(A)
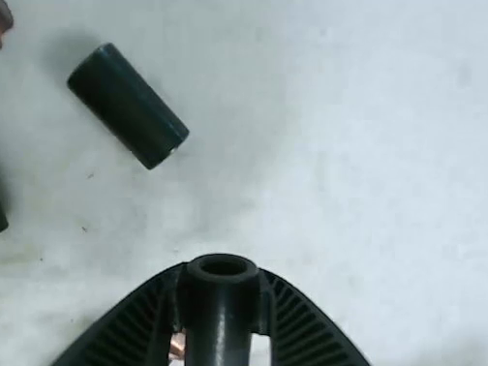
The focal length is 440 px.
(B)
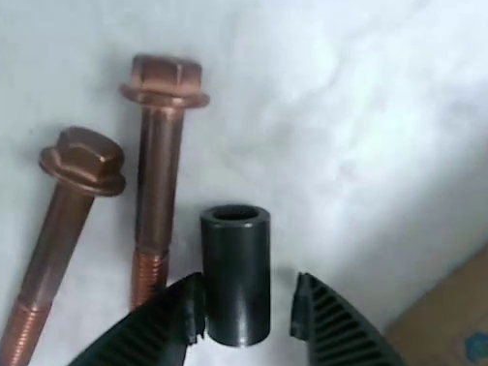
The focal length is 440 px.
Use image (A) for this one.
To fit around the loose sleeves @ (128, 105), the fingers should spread 18 millimeters.
